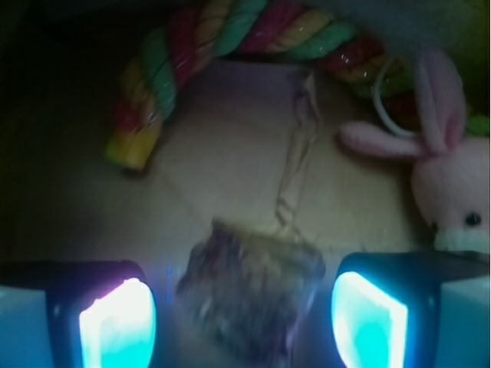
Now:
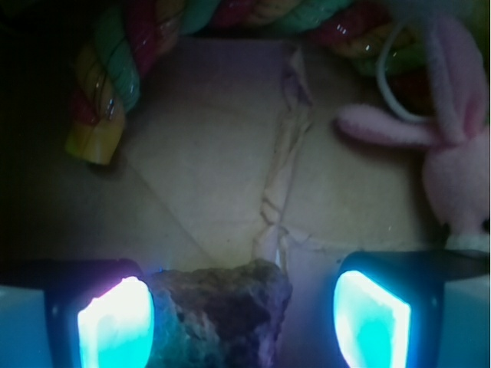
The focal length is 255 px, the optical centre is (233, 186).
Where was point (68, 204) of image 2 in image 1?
[97, 205]
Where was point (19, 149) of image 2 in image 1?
[49, 153]
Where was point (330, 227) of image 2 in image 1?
[335, 227]
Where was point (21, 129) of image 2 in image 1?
[52, 134]
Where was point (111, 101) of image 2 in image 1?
[153, 112]
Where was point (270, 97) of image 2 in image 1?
[282, 115]
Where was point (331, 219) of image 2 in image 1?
[337, 220]
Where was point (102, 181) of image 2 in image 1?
[131, 184]
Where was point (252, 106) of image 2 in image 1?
[267, 122]
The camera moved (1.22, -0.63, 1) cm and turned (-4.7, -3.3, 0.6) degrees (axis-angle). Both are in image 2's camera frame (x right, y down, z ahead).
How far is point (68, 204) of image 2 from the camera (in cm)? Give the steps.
Match in image 1: (97, 205)
Lens distortion: too large to triangulate
Estimated depth ≈ 8.4 cm
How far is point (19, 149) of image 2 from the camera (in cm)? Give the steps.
Match in image 1: (49, 153)
Lens distortion: too large to triangulate
Estimated depth ≈ 8.5 cm
